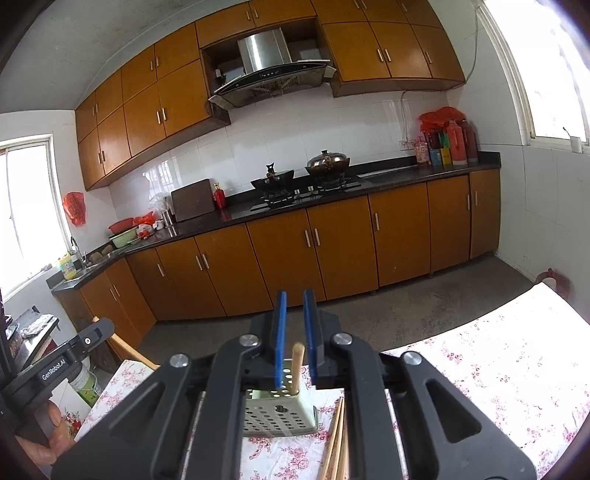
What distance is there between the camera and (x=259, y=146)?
5.639 ft

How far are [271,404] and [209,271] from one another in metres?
1.38

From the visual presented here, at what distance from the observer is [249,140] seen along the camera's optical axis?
5.597 ft

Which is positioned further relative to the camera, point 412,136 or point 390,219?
point 412,136

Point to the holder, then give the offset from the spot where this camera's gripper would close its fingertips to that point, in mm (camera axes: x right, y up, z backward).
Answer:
(280, 421), offset (-19, -209, -108)

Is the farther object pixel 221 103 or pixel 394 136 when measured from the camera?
pixel 394 136

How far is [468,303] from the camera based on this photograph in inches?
42.59

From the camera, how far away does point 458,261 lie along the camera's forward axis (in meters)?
1.38

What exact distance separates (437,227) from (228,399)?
1.59 metres

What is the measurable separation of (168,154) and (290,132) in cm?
114.0

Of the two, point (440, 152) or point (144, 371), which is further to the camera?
point (440, 152)

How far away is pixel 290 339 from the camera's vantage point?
1.31 meters

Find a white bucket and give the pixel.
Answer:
(87, 384)

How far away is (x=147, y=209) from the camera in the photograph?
76.66 inches

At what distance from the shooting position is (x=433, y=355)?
32.5cm

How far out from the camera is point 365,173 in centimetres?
173.4

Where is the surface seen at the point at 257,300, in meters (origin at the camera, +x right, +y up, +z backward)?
(-0.255, -0.414, -1.540)

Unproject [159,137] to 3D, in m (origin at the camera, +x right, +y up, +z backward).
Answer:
(-1.014, 0.776, -1.358)

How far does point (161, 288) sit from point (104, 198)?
4.427 feet
